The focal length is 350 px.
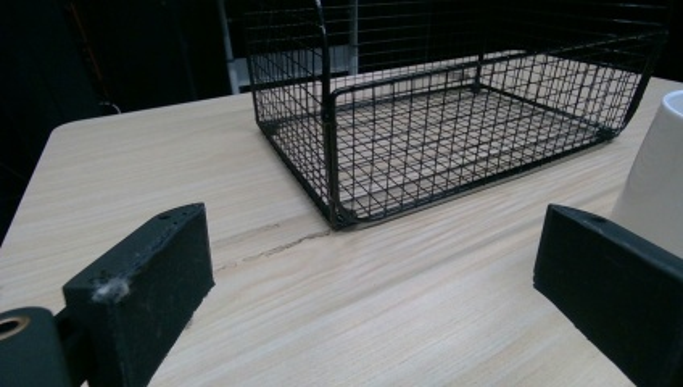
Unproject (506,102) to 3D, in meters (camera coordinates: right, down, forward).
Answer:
(0.215, -0.119, 0.454)

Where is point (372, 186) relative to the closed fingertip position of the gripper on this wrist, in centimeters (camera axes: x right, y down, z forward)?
(1.6, -1.4, 17.5)

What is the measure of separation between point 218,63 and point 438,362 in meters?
2.025

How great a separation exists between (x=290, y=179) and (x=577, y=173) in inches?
9.85

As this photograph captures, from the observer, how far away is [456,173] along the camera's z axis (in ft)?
0.987

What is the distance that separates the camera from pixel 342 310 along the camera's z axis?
0.616ft

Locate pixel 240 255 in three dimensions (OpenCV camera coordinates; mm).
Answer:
(-65, 40, 224)

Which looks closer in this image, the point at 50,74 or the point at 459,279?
the point at 459,279

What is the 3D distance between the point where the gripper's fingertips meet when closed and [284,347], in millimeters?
96

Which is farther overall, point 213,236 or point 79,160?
point 79,160

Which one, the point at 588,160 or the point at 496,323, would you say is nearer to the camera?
the point at 496,323

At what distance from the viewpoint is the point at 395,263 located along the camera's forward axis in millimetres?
217

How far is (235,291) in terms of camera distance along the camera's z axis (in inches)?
7.89

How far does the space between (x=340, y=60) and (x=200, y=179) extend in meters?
2.111

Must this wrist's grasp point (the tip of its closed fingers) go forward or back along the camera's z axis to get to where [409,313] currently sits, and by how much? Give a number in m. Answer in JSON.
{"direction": "forward", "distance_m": 0.072}

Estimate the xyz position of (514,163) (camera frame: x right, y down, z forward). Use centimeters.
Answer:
(15.7, -2.7, 31.7)

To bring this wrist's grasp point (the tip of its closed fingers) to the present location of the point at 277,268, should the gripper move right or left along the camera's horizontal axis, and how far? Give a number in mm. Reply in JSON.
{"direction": "left", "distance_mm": 49}

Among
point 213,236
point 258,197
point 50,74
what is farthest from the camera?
point 50,74

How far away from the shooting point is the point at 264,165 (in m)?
0.325

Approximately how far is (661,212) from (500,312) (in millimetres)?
85

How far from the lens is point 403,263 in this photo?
0.711 ft

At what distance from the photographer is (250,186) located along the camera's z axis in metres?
0.295

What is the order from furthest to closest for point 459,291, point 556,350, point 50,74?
point 50,74
point 459,291
point 556,350

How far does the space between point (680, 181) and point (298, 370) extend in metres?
0.181

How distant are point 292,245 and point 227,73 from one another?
6.412 feet

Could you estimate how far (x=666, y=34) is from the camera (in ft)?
0.982

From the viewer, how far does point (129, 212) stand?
0.266 m
